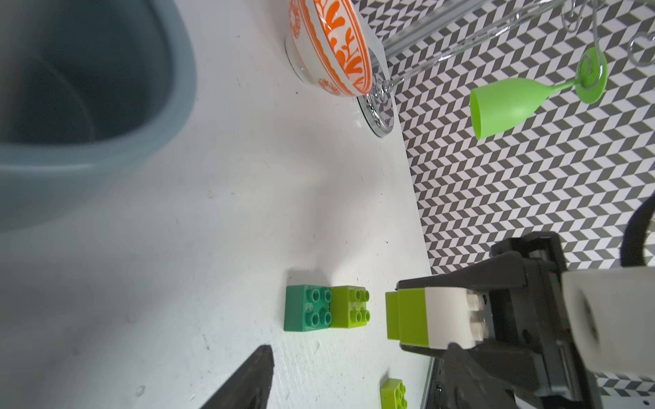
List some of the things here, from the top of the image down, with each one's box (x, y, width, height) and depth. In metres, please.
- orange patterned white bowl: [285, 0, 88, 96], 0.200 m
- green plastic wine glass: [470, 47, 138, 93], 0.371 m
- lime green toy block: [284, 285, 48, 47], 0.174 m
- lime green toy block: [330, 286, 40, 42], 0.191 m

